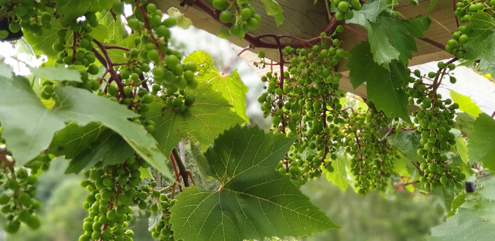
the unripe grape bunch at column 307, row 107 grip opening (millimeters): 110
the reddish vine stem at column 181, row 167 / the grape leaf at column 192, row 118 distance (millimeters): 64
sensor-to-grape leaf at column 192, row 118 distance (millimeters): 525
